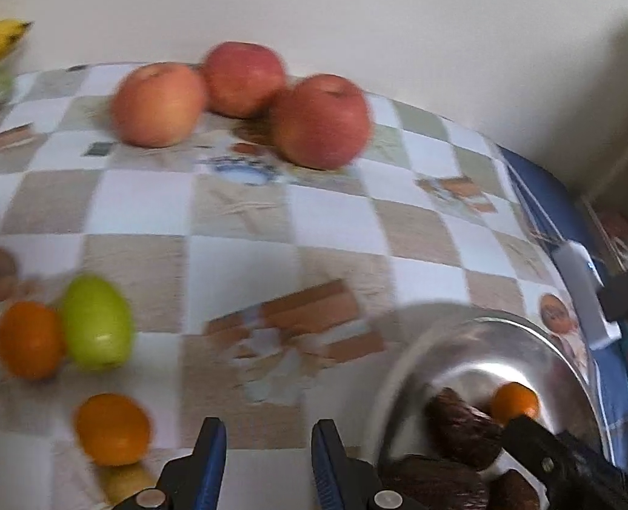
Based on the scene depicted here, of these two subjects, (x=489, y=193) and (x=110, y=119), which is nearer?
(x=110, y=119)

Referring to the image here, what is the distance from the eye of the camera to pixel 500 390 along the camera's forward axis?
210mm

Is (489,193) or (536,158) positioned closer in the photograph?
(489,193)

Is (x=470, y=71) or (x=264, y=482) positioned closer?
(x=264, y=482)

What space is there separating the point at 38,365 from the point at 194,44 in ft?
1.144

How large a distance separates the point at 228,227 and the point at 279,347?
0.083m

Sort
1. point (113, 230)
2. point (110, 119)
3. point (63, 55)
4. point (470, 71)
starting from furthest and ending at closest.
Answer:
point (470, 71) > point (63, 55) > point (110, 119) > point (113, 230)

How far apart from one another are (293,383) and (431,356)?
3.21 inches

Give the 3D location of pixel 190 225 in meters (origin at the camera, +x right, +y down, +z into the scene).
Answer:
(-0.075, -0.020, 0.223)

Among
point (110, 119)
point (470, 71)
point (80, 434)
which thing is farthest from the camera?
point (470, 71)

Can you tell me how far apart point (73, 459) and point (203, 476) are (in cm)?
11.5

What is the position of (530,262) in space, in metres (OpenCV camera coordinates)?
(0.210, -0.003, 0.319)

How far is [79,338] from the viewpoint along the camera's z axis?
0.139m

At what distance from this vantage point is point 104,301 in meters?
0.150

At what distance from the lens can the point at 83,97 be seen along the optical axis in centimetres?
28.9

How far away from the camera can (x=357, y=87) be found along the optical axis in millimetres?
278

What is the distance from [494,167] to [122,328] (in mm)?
428

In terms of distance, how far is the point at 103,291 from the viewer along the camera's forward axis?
0.153 metres

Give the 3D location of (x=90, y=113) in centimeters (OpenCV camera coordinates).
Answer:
(-19.2, -13.9, 27.7)

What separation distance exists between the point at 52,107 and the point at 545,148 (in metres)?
0.639

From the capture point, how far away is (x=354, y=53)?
0.376 meters

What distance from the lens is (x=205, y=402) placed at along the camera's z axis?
170 mm

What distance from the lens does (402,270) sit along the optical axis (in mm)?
253
